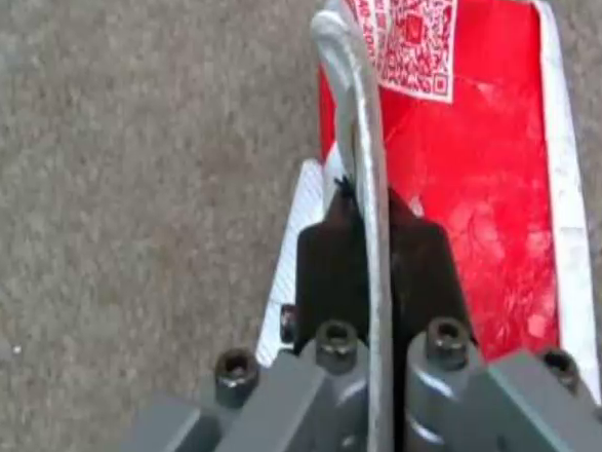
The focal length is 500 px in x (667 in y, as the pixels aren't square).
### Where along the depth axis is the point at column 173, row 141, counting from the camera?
about 0.135 m

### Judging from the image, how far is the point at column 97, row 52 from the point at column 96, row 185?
about 0.030 m

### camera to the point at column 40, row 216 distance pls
about 0.132 m

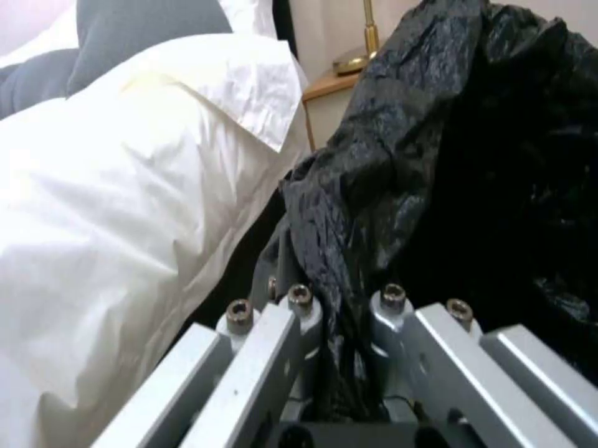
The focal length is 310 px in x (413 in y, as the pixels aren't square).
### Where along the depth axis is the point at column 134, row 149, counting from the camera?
about 0.385 m

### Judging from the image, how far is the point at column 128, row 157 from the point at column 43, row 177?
about 0.096 m

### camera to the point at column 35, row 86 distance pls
about 0.844 m

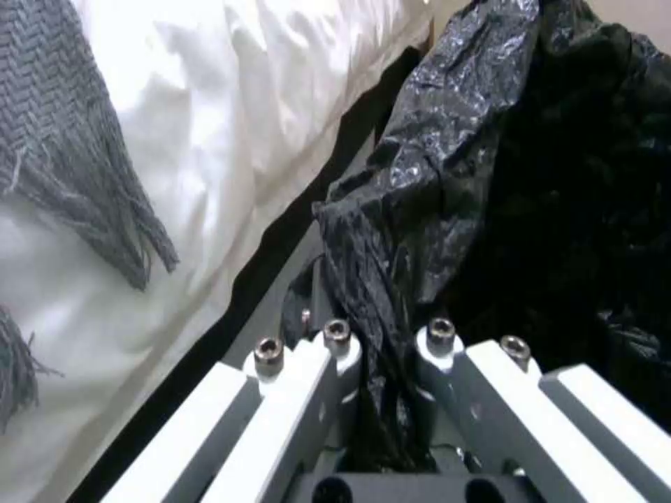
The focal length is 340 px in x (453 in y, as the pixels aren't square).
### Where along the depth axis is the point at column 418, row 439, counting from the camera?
about 0.103 m

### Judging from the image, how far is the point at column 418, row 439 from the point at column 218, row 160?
about 0.269 m

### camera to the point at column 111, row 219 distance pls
about 0.225 m

